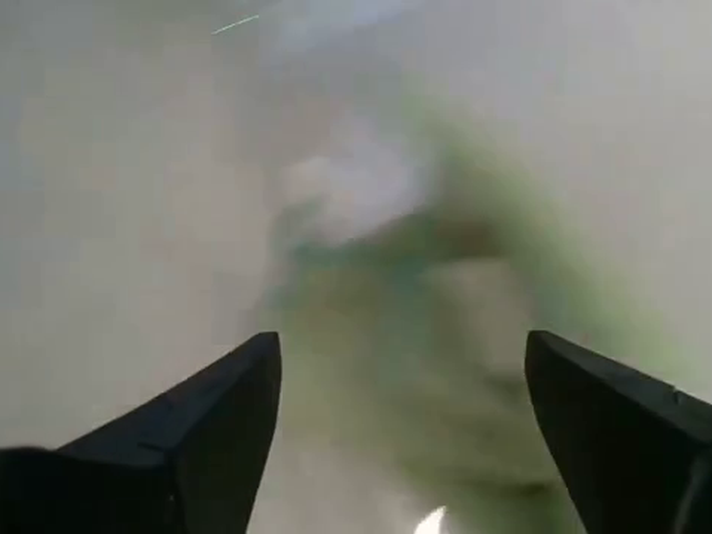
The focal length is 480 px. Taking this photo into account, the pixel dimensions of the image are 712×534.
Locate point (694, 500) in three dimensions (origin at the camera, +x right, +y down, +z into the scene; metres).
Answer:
(0.042, 0.029, 0.059)

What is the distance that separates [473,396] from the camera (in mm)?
248

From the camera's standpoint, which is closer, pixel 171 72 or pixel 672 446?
pixel 672 446

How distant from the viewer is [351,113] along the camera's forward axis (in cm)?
29.8

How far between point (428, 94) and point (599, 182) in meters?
0.111

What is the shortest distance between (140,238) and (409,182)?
17.4cm

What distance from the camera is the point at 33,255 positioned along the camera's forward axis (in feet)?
1.050

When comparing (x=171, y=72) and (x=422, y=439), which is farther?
(x=171, y=72)

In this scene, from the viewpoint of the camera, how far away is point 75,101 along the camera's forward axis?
330mm

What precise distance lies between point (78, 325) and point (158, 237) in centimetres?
7.7

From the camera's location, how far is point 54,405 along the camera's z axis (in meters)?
0.300

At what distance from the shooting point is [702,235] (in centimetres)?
25.6

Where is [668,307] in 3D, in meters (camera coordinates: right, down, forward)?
(0.164, 0.021, 0.250)

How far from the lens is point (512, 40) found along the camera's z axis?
0.290 meters

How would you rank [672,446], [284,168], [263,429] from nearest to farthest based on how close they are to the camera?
[672,446] < [263,429] < [284,168]

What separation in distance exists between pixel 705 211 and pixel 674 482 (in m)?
0.252

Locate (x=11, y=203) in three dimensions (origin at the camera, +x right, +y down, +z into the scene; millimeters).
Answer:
(-237, -44, 329)

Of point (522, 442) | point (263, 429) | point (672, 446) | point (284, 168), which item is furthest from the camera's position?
point (284, 168)

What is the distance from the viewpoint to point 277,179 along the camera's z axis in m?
0.299

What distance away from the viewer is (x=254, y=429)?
0.087 m

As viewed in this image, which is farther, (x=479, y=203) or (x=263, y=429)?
(x=479, y=203)

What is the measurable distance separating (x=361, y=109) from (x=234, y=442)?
25.5 cm

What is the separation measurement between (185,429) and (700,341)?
0.269 meters
